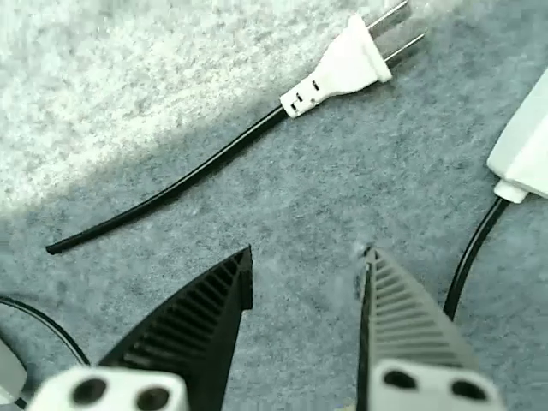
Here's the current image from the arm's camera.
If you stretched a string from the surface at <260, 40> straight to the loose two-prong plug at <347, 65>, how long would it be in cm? About 3.3 cm, straight-line.
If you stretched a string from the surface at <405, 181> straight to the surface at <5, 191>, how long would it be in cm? About 17.5 cm, straight-line.
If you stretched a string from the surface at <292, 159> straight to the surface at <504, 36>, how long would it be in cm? About 8.9 cm, straight-line.
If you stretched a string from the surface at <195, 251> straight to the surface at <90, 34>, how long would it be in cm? About 10.0 cm, straight-line.
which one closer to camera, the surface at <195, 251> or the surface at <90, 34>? I'd say the surface at <90, 34>.
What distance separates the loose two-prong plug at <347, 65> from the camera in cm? About 14.2 cm.
